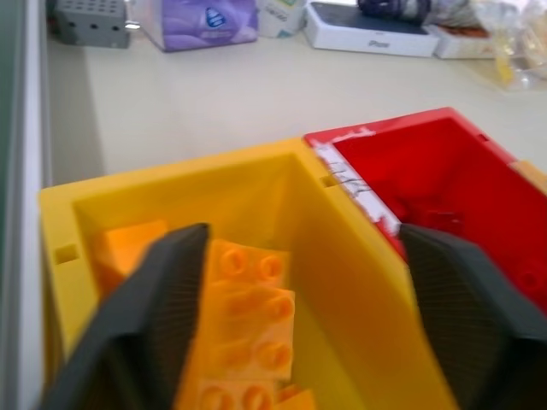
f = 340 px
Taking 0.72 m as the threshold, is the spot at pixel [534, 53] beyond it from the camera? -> No.
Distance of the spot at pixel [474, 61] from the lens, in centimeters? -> About 48.2 cm.
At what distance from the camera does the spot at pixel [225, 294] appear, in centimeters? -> Roughly 14.5 cm from the viewpoint.
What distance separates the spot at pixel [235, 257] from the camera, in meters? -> It's 0.151 m away.
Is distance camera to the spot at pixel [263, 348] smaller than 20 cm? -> Yes.
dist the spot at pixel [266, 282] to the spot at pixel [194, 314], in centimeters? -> They're about 6.9 cm apart.
